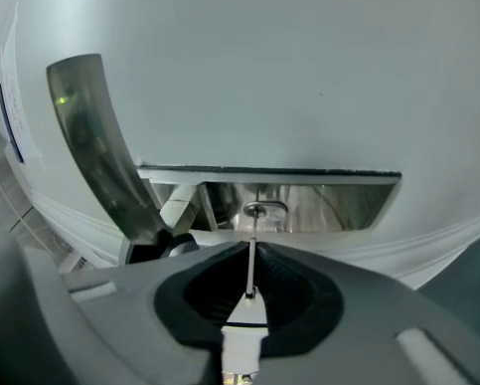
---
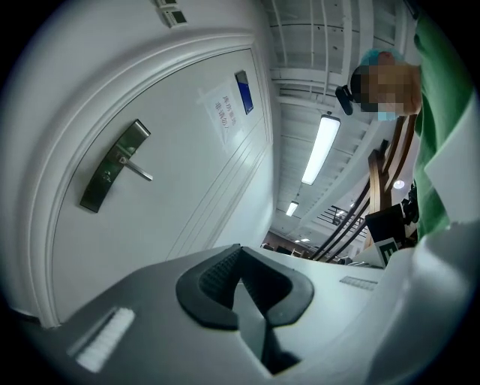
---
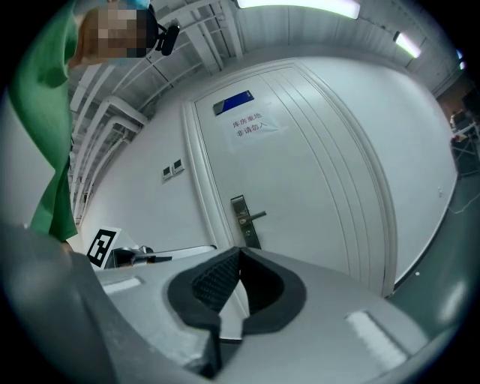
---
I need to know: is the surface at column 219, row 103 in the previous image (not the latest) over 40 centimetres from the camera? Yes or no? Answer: yes
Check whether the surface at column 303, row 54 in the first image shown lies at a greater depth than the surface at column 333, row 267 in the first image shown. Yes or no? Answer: yes
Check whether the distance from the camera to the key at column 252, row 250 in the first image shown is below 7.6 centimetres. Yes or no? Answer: no
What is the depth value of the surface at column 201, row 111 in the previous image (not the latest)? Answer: Maybe 47.8 centimetres.
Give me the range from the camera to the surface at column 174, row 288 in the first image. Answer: The camera is 6.0 centimetres from the surface at column 174, row 288 in the first image.
